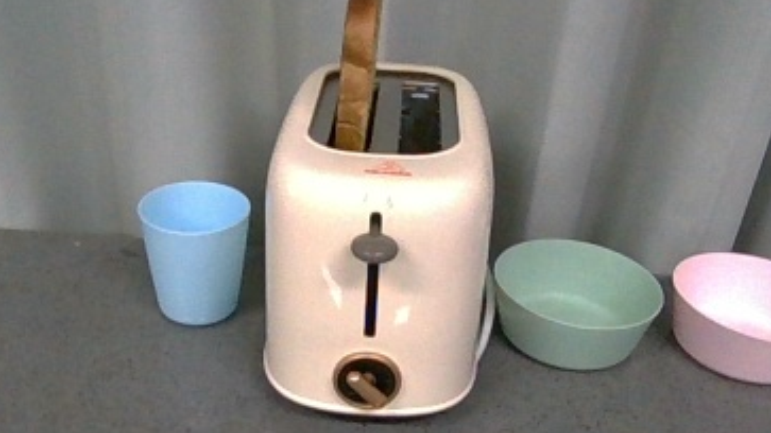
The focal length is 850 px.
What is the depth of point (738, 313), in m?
0.65
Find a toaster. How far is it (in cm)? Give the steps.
Pixel: (379, 306)
Opposite edges: (265, 239), (486, 242)
Size in pixels = √((486 - 265)² + (242 - 239)²) = 221 px
Real size ≈ 12.2 cm
Depth = focal length · real size / size in pixels = 850 · 12.2 / 221 = 46.9 cm
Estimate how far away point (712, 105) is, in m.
0.61
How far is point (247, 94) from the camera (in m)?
0.67
